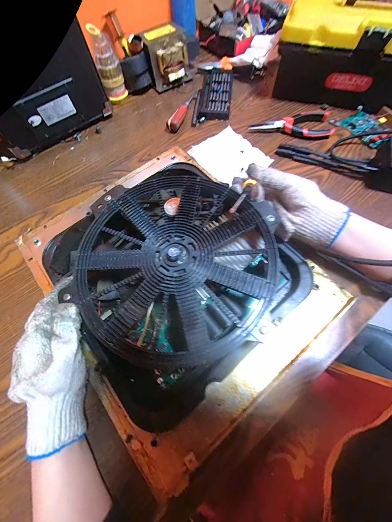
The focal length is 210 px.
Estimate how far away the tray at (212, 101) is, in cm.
46.7
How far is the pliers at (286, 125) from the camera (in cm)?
42.1
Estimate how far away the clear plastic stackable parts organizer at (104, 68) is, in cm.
43.7
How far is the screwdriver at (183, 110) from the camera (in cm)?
45.1
